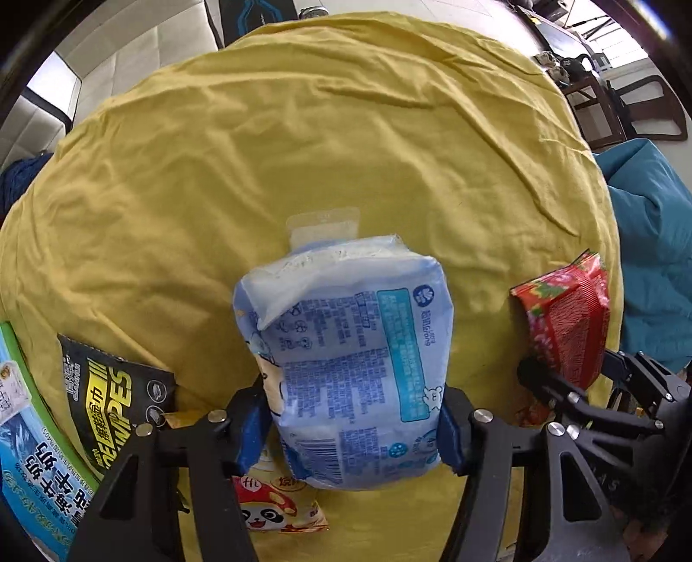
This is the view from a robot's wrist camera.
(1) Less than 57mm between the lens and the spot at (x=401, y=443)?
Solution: No.
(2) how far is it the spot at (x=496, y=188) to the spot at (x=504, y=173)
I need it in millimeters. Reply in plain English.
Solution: As the crow flies, the spot at (x=496, y=188) to the spot at (x=504, y=173) is 15mm.
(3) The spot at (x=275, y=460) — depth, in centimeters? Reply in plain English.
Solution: From the lens, the spot at (x=275, y=460) is about 9.7cm away.
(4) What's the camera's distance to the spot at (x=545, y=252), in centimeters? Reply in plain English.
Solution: Along the camera's viewing axis, the spot at (x=545, y=252) is 13.3cm out.
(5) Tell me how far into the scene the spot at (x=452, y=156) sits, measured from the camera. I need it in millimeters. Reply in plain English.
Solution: The camera is separated from the spot at (x=452, y=156) by 121mm.
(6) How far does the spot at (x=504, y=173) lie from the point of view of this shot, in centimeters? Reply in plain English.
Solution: The distance between the lens and the spot at (x=504, y=173) is 12.6cm.
